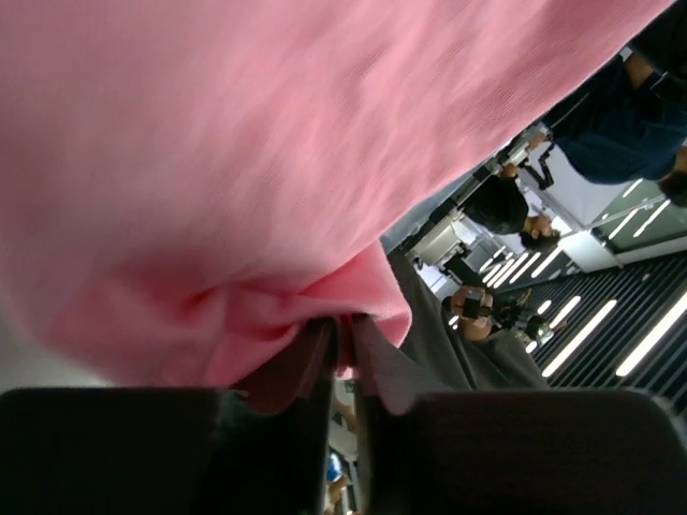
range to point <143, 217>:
10 cm
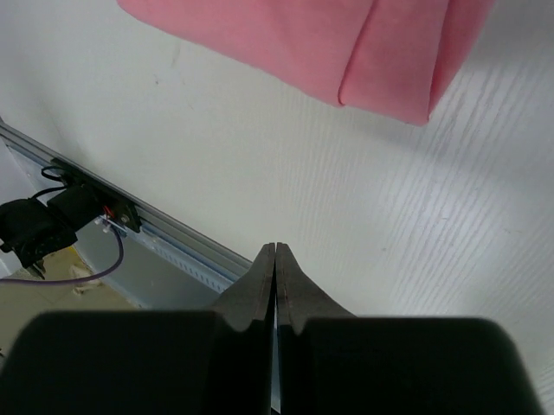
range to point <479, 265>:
23 cm
